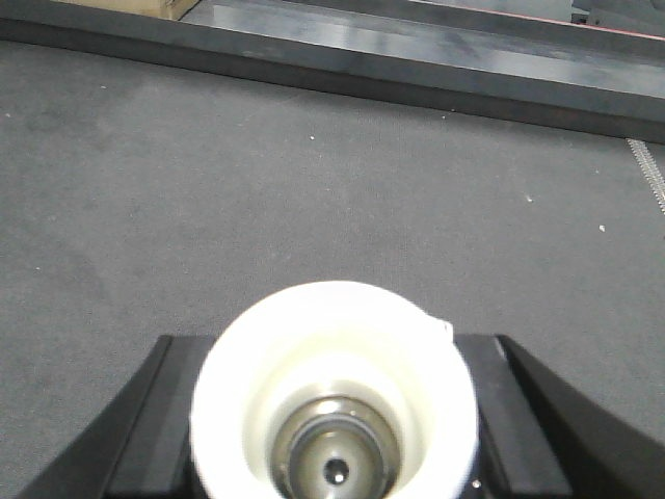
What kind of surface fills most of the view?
A flat, dark grey surface with small specks
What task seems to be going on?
Unclear; no object is being handled
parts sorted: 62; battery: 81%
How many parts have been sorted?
62 parts have been sorted.
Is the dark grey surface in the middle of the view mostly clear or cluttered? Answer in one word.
Clear
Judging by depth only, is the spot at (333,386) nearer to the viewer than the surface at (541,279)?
Yes.
